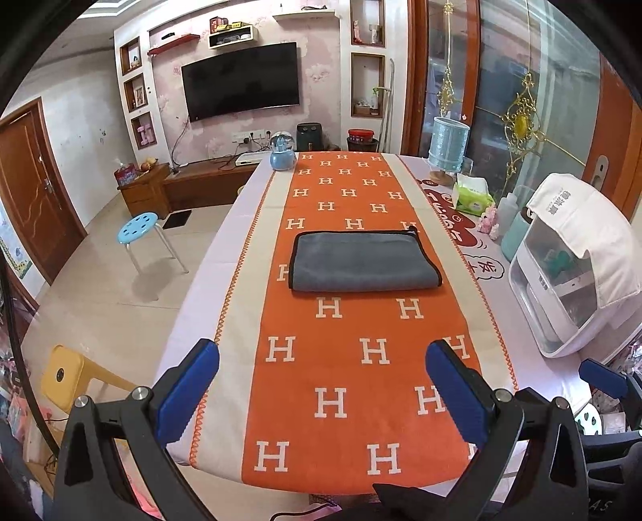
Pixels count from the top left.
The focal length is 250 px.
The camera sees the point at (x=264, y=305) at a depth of 0.448 metres.
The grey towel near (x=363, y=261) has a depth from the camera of 0.509 metres.
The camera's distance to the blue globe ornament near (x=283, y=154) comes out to 0.862 metres.
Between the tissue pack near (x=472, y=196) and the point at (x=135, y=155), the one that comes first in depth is the tissue pack near (x=472, y=196).
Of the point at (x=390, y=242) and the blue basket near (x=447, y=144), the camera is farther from the blue basket near (x=447, y=144).
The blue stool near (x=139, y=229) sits 1.202 metres from the camera.
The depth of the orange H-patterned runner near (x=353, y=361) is 0.366 metres.
